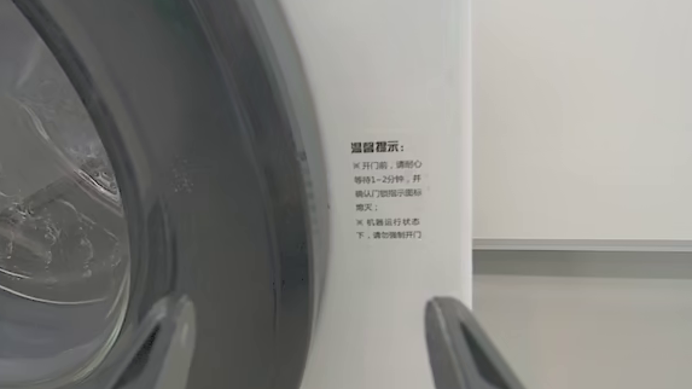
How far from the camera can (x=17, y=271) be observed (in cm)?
33.5

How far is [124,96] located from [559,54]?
0.658 metres

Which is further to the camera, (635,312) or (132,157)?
(635,312)

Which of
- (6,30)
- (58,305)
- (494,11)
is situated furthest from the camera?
(494,11)

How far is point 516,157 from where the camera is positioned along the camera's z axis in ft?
2.728

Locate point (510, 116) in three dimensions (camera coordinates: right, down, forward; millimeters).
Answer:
(210, -98, 806)

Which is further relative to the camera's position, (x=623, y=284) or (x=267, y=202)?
(x=623, y=284)

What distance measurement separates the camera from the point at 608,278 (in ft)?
2.918

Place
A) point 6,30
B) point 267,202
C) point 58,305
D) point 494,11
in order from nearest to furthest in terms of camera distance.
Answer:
1. point 267,202
2. point 6,30
3. point 58,305
4. point 494,11

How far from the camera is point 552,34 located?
75.1 cm

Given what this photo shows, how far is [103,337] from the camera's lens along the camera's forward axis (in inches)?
12.22

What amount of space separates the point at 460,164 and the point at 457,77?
3.3cm

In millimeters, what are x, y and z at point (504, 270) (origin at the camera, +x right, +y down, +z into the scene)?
(241, 118, 933)

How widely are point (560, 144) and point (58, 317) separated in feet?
2.196

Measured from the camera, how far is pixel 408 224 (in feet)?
0.780

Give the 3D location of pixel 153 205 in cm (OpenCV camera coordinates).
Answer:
(-7.5, 0.5, 22.5)

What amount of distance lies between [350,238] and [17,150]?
0.184m

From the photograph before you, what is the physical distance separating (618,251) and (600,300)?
140 mm

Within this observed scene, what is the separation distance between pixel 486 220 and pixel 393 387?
0.633m

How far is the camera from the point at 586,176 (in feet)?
2.712

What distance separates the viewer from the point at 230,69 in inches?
7.29

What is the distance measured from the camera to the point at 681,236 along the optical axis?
2.766 feet
